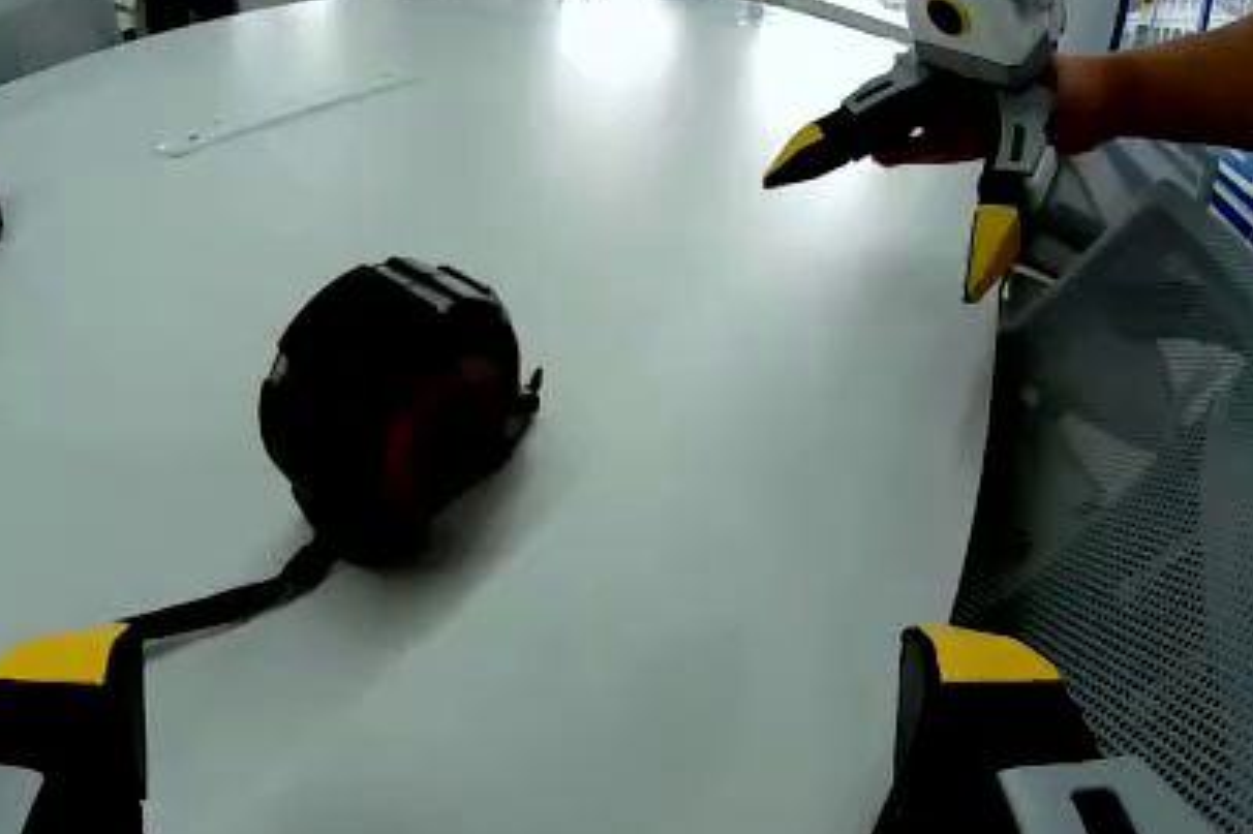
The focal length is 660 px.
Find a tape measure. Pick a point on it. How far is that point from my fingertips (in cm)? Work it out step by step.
Where the fingertips would meet: at (562, 641), depth ≈ 11.6 cm
Tape measure: at (398, 401), depth ≈ 17.0 cm
Forward = object depth - fingertip depth = 17.0 - 11.6 = 5.4 cm
Right of the fingertips ≈ -4.2 cm
Down from the fingertips ≈ -4.1 cm
Distance = √(forward² + right² + down²) = √(5.4² + (-4.2)² + (-4.1)²) = 8.0 cm
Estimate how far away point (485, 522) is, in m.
0.23
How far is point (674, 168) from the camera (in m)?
0.52
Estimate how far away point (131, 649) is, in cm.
8.8
